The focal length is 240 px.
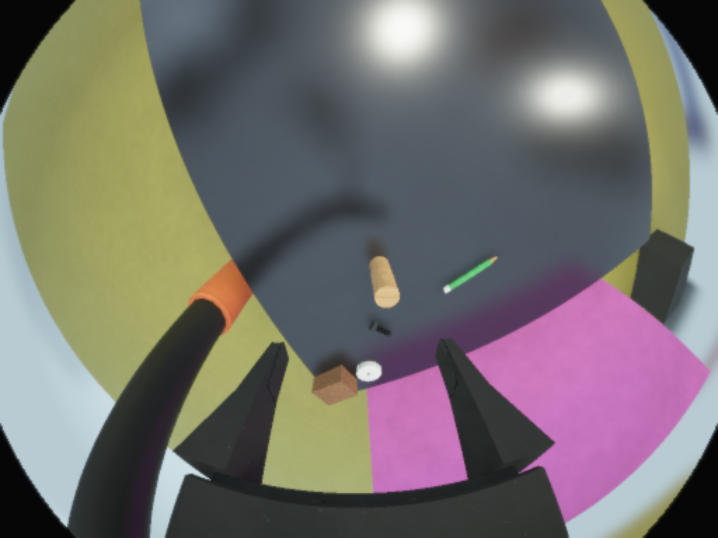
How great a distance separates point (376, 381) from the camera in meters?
0.454

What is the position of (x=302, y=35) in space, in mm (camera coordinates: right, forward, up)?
(-76, 211, 311)

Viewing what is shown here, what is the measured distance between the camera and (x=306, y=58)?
227 millimetres

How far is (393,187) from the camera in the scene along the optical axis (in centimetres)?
30.5

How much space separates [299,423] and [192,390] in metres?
0.990

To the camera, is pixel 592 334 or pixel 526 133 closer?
pixel 526 133

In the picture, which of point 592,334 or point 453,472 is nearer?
point 453,472

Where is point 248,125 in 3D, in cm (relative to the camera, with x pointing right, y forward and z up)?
(-14.7, 26.2, 19.2)

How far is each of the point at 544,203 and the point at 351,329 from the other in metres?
0.394

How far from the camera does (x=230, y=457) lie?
0.219ft

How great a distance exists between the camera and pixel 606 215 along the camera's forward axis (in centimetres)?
31.5

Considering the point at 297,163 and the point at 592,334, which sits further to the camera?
the point at 592,334

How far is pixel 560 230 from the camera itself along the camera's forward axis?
331 mm

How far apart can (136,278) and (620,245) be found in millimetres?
2279

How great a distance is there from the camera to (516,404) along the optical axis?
48.2cm

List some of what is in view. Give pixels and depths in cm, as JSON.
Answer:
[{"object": "pen", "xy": [469, 275], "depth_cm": 35.1}, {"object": "bolt", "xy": [380, 329], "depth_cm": 38.4}, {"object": "cylinder", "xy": [383, 283], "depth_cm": 26.9}, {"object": "gear", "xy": [369, 370], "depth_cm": 42.3}, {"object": "box", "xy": [335, 385], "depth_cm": 39.8}]

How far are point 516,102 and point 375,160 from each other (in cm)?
24.4

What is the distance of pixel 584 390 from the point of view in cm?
38.8
